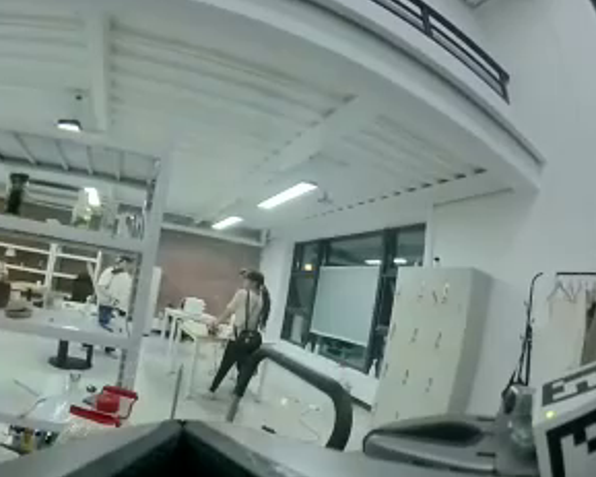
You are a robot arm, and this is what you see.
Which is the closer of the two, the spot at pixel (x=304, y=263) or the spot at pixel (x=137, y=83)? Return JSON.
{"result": "spot at pixel (x=137, y=83)"}
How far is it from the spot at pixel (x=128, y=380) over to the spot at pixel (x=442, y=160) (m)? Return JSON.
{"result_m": 3.53}
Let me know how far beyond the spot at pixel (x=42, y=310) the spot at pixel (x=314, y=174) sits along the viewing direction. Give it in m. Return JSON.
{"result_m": 3.03}
